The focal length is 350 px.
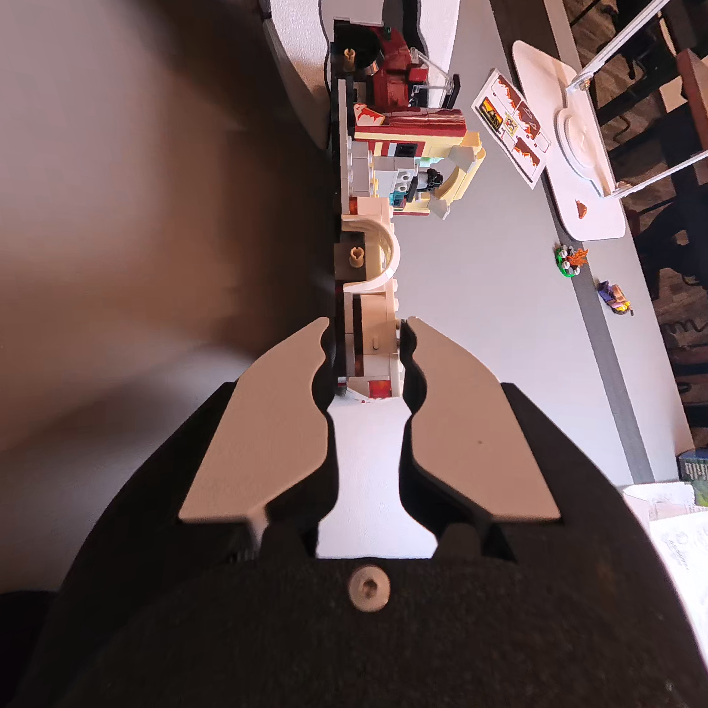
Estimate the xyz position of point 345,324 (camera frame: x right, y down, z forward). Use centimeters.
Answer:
(-0.3, -1.1, 12.5)

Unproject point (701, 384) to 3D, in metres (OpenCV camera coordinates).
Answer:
(1.619, 0.136, 1.538)

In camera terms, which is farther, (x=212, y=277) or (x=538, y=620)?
(x=212, y=277)

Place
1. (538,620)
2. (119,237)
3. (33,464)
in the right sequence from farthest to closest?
(119,237) > (33,464) > (538,620)

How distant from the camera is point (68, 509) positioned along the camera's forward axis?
12.9 cm

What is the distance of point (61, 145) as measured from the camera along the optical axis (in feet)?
0.471

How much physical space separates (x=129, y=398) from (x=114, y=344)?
0.022 metres

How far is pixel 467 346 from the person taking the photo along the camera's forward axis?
247mm

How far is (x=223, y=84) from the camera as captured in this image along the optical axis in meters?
0.182

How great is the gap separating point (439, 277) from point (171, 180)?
168 mm

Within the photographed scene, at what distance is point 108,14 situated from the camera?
15.9 cm

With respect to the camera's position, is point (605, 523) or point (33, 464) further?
point (33, 464)

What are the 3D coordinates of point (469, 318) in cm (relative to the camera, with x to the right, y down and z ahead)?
(8.6, -2.7, 25.2)

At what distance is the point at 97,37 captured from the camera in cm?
15.6

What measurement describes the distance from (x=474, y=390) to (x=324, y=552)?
0.417 ft

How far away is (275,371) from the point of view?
100 millimetres

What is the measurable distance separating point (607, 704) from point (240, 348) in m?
0.158

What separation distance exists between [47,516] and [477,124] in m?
0.379

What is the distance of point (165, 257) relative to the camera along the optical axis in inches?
6.16

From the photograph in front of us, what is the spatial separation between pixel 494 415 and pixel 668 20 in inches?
92.72

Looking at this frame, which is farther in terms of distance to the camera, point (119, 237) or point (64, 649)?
point (119, 237)

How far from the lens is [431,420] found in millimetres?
82

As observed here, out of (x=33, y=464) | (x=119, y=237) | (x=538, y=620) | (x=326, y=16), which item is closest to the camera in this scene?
(x=538, y=620)
